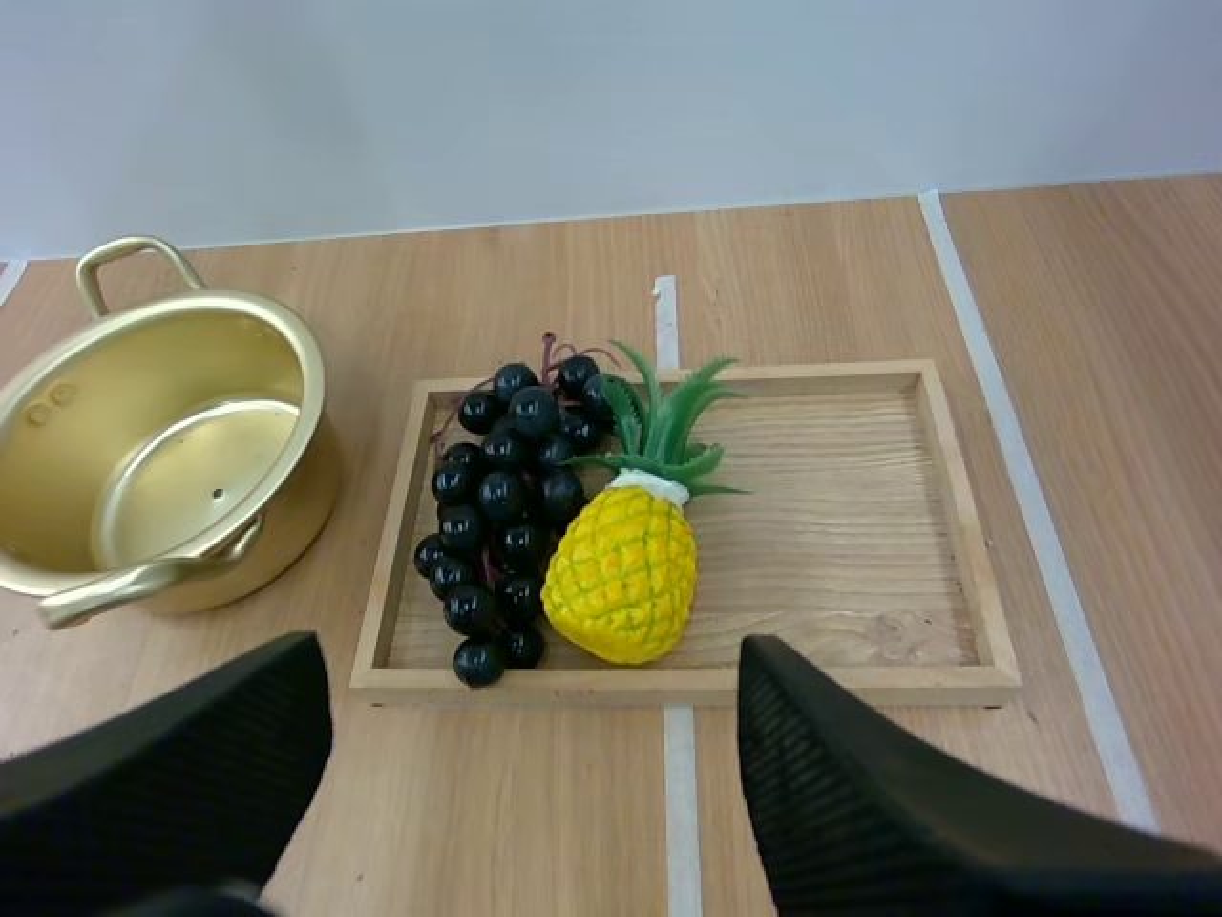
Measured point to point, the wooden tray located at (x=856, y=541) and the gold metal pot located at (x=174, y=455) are 35.6 cm apart.
